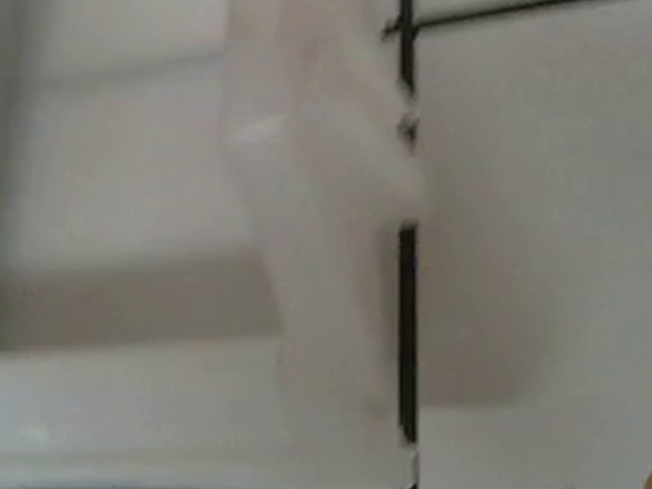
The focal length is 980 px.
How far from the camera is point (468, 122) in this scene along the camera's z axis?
0.658ft

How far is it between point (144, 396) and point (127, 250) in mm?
66

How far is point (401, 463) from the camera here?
154mm

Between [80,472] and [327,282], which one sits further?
[80,472]

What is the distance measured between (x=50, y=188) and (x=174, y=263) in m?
0.042

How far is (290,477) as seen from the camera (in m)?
0.192

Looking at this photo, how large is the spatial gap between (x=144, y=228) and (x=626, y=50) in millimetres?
109

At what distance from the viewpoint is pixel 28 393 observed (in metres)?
0.167

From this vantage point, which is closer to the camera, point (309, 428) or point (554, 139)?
point (309, 428)

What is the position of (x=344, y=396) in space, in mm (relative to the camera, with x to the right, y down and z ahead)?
(3, 22, 147)

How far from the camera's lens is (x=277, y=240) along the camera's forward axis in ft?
0.443

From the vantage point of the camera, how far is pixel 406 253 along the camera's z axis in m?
0.197

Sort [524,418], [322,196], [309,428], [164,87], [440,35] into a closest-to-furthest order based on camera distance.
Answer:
1. [322,196]
2. [309,428]
3. [524,418]
4. [440,35]
5. [164,87]

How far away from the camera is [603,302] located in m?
0.180

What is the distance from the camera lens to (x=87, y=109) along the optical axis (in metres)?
0.236

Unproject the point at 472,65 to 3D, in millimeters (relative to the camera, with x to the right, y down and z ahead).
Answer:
(31, -38, 204)

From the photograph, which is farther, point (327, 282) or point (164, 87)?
point (164, 87)

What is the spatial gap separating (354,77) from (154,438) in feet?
0.226

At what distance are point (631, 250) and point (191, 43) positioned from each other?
11.2 cm

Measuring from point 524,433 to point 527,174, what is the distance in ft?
0.162

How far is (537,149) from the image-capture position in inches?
7.61

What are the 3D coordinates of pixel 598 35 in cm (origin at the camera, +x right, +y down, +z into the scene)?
(5.4, -4.2, 19.6)

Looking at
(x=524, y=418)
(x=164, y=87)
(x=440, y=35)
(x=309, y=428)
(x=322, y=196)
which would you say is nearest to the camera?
(x=322, y=196)
